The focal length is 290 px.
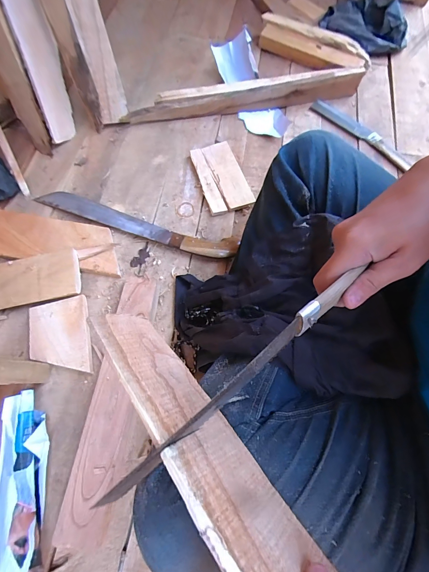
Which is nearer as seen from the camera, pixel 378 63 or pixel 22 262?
pixel 22 262

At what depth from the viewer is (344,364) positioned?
0.989 feet

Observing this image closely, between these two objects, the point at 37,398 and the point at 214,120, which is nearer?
the point at 37,398

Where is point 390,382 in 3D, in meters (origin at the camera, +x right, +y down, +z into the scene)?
(0.182, 0.099, 0.289)

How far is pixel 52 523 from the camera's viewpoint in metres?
0.40

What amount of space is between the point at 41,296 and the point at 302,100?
2.497 feet

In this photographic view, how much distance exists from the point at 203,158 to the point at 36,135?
1.221ft

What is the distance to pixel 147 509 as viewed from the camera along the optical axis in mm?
226

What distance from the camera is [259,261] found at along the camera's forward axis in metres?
0.41

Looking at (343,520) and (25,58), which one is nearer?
(343,520)

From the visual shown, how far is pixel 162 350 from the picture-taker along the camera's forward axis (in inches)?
11.25

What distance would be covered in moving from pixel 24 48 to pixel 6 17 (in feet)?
0.15

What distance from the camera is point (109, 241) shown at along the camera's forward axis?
566mm

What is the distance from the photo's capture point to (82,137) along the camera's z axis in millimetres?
703

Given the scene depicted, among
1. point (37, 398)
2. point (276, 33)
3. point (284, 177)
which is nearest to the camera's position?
point (284, 177)

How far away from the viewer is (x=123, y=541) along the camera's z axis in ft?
1.28

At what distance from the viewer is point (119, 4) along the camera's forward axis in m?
0.96

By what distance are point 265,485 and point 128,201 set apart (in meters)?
0.57

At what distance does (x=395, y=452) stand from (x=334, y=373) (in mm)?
89

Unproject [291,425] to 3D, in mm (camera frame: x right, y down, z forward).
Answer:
(72, 131, 264)

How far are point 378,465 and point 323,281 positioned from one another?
18.0 centimetres

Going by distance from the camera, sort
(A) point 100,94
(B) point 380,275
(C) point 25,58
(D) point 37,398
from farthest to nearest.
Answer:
(A) point 100,94, (C) point 25,58, (D) point 37,398, (B) point 380,275

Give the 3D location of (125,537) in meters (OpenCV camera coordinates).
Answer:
(-0.123, 0.349, 0.394)
